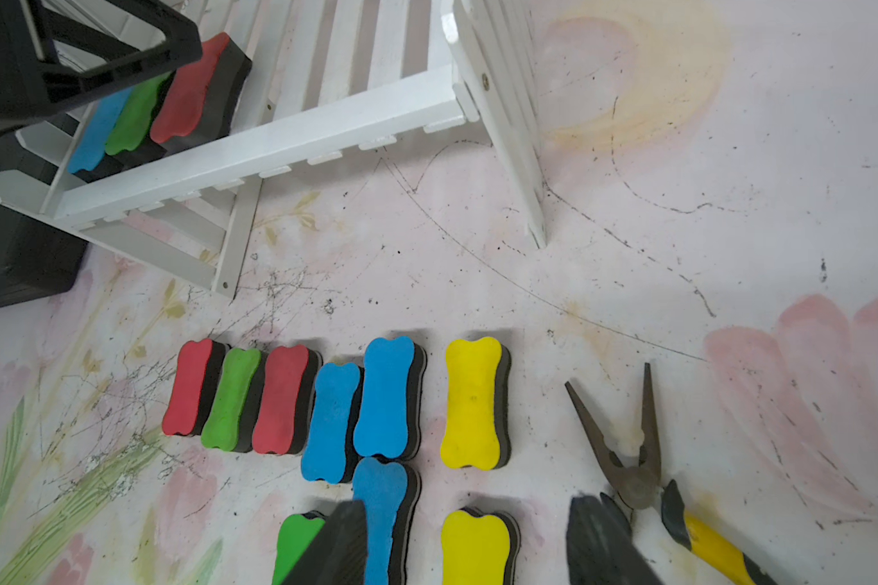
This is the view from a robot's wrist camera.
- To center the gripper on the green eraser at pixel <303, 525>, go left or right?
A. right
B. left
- B.
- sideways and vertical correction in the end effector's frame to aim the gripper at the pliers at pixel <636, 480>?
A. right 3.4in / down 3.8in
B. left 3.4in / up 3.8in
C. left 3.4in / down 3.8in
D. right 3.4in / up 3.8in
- A.
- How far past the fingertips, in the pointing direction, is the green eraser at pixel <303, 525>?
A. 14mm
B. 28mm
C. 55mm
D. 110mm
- D.
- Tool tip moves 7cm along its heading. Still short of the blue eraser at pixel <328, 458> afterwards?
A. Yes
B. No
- A.
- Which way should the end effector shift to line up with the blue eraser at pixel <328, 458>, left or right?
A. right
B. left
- B.
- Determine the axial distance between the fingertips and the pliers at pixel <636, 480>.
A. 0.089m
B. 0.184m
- A.
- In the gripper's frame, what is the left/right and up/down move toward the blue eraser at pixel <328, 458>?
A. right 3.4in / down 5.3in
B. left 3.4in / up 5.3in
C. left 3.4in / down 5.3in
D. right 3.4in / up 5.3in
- C.
